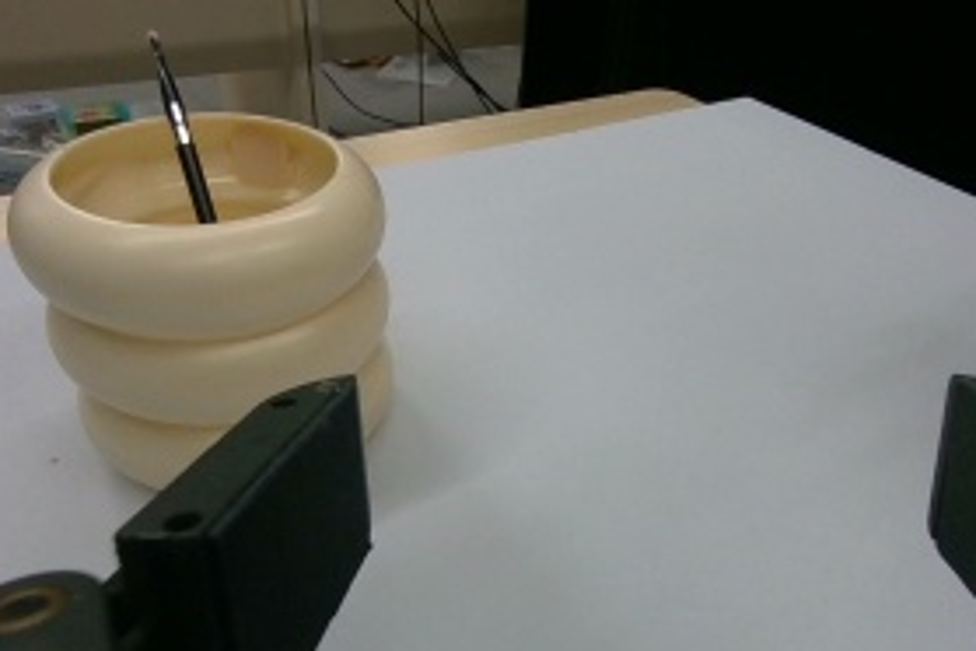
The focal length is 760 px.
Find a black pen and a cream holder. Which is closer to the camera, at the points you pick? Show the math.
Black pen: at (187, 148), depth ≈ 23.9 cm
Cream holder: at (208, 316), depth ≈ 20.2 cm
Compare the depths: 20.2 < 23.9
Answer: cream holder
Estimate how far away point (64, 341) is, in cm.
21.6
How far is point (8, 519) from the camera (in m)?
0.236
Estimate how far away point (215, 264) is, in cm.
19.8
